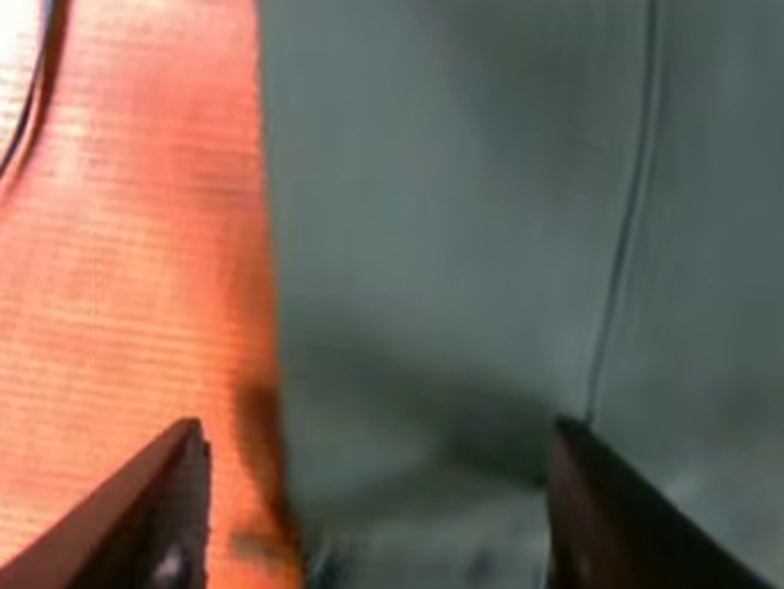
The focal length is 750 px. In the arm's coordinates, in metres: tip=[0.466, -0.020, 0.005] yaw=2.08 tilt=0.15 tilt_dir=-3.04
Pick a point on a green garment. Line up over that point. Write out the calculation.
Green garment: pixel (693, 14)
Where the gripper would land: (373, 407)
Gap right in the picture ≈ 0.037 m
Gap up in the picture ≈ 0.054 m
Picture right, in the arm's axes = (cos(yaw), sin(yaw)) = (cos(2.08), sin(2.08)) = (-0.487, 0.873)
Picture up, in the arm's axes = (-sin(yaw), cos(yaw)) = (-0.873, -0.487)
Move = gap right × picture right + gap up × picture up = 0.037 × (-0.487, 0.873) + 0.054 × (-0.873, -0.487) = (-0.065, 0.006) m
Goal = tip + move = (0.466, -0.020) + (-0.065, 0.006) = (0.401, -0.014) m
Distance to move = √((-0.065)² + 0.006²) = 0.065 m
Lined up before moving (within 0.02 m)? 0.065 ≥ 0.02, so no
